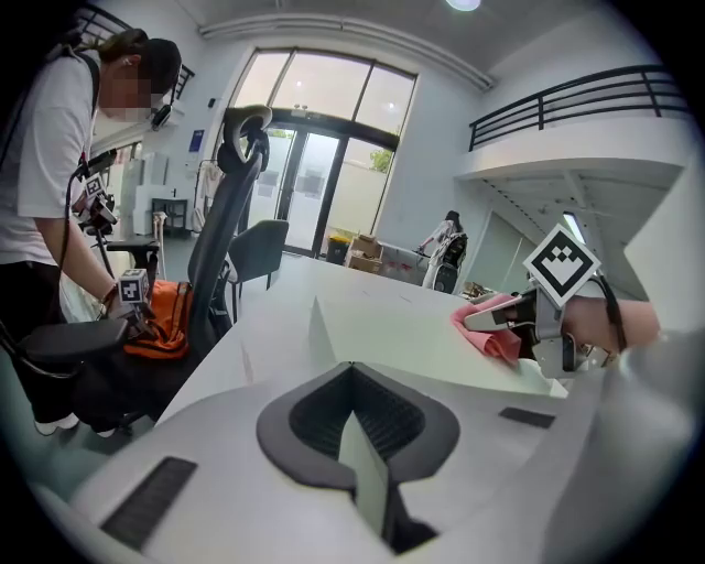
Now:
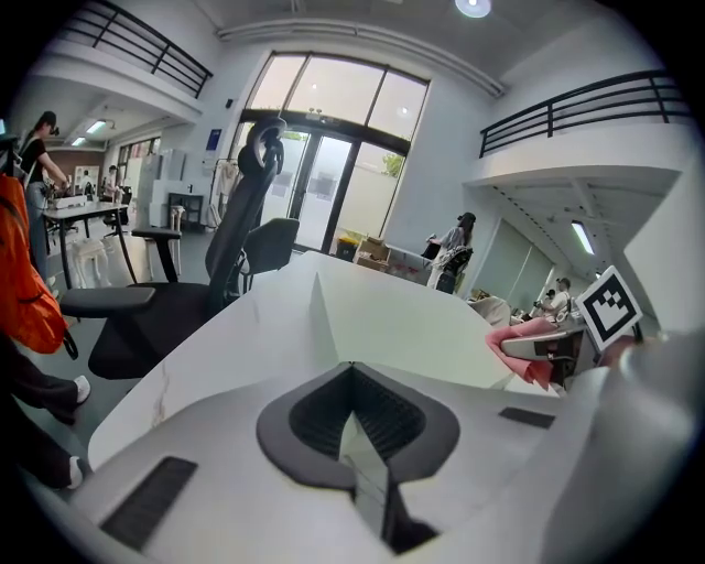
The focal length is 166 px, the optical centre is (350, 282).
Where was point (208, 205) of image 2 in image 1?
[193, 209]
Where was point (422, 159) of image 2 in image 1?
[411, 154]
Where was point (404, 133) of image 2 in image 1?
[393, 128]
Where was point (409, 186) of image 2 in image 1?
[399, 182]
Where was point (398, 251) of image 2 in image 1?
[390, 248]
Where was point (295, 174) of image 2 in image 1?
[282, 173]
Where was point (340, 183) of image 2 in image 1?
[329, 180]
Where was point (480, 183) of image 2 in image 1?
[471, 176]
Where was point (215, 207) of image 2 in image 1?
[200, 211]
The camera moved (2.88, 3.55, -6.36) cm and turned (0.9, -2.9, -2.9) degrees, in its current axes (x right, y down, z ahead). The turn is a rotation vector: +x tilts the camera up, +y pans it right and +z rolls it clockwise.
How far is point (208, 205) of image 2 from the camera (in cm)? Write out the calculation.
In image 1: (193, 209)
Lens distortion: too large to triangulate
Depth ≈ 255.0 cm
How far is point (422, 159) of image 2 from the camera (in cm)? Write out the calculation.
In image 1: (411, 154)
Lens distortion: too large to triangulate
Depth ≈ 251.4 cm
